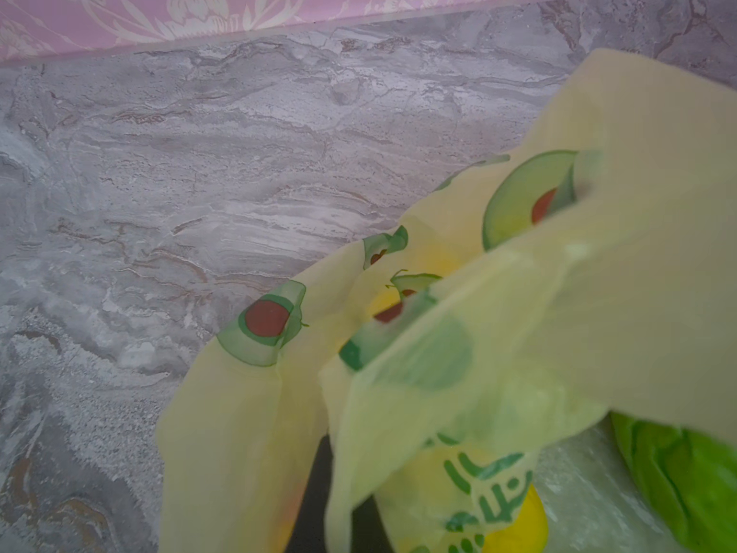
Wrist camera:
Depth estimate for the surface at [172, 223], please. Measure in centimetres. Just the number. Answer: 23.8
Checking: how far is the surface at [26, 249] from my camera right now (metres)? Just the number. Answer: 0.226
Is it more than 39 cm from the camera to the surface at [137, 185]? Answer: No.
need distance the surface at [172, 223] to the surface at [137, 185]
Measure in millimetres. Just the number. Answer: 52
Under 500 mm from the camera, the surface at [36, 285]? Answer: Yes.
